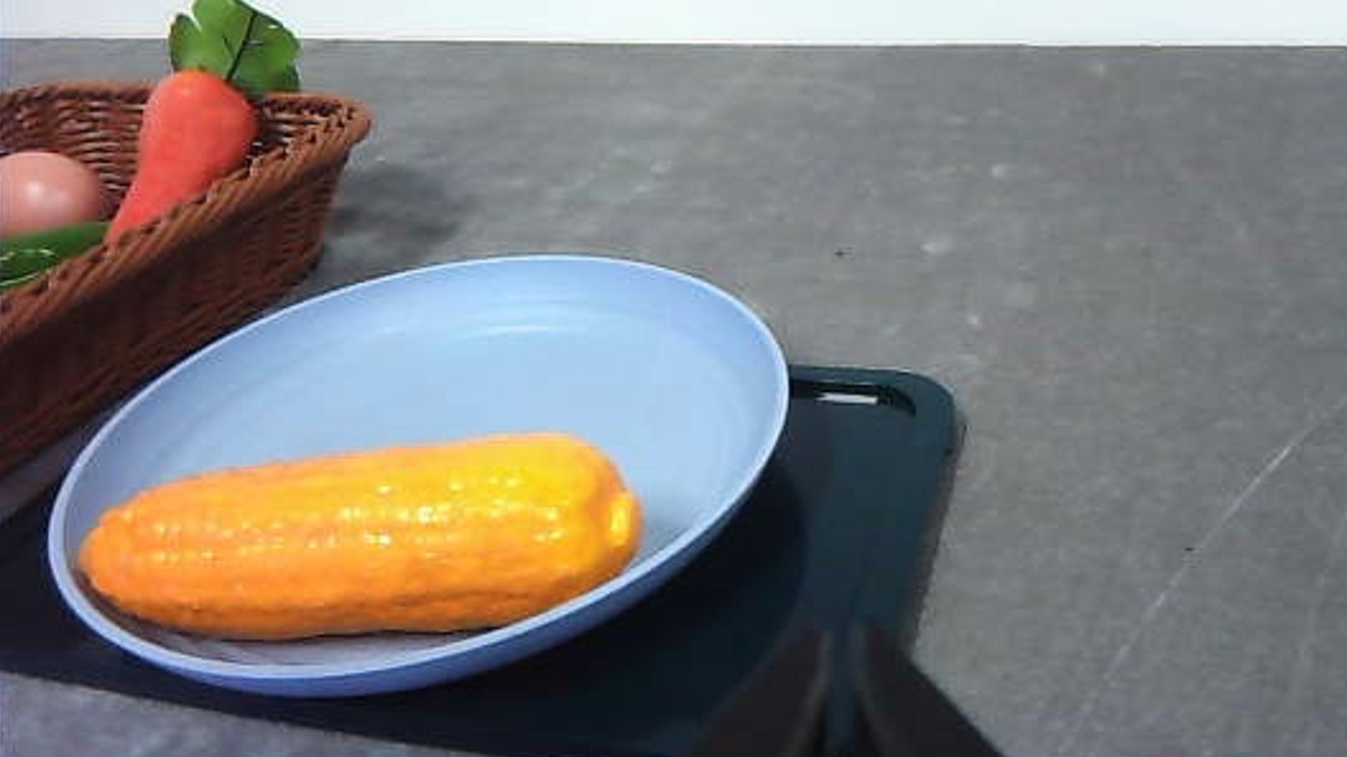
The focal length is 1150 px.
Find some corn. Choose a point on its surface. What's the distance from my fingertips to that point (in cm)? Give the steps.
Where the fingertips would meet: pixel (843, 657), depth ≈ 12.3 cm
Corn: pixel (363, 533), depth ≈ 27.1 cm
Forward = object depth − fingertip depth = 27.1 − 12.3 = 14.8 cm
Right of the fingertips ≈ -11.1 cm
Down from the fingertips ≈ 0.6 cm
Straight-line distance = √(forward² + right² + down²) = √(14.8² + (-11.1)² + 0.6²) = 18.5 cm
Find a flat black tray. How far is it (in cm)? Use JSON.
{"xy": [850, 511], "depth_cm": 33.3}
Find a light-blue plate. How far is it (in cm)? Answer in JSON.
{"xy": [559, 347], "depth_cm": 40.5}
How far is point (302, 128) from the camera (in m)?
0.486
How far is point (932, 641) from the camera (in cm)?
29.1
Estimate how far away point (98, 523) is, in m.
0.307
